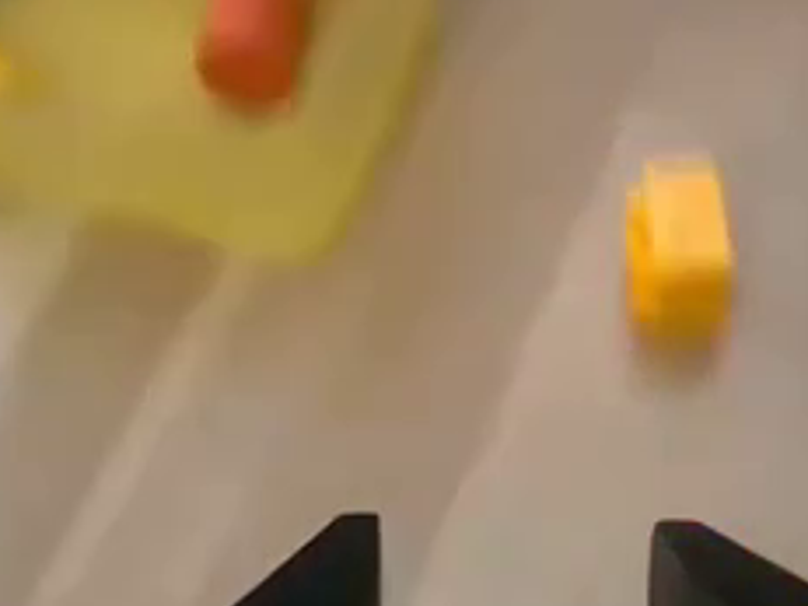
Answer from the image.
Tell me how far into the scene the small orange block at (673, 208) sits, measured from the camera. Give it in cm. 28.3 cm
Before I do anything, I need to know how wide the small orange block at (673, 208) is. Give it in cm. 2.5 cm
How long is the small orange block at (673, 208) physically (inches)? 1.8 in
